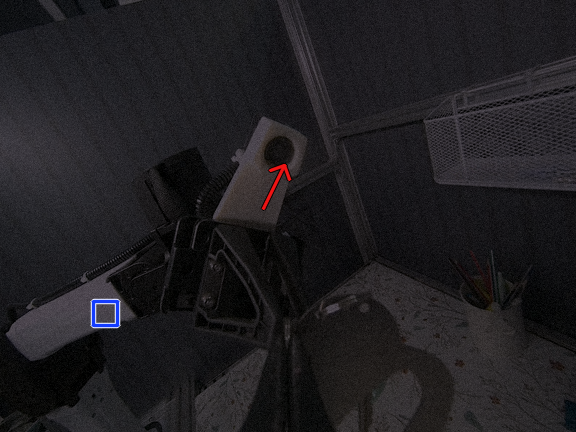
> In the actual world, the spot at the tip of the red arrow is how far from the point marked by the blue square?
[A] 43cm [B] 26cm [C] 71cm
B
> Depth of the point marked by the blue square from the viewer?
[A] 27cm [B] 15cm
A
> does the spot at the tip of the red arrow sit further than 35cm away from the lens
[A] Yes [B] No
B
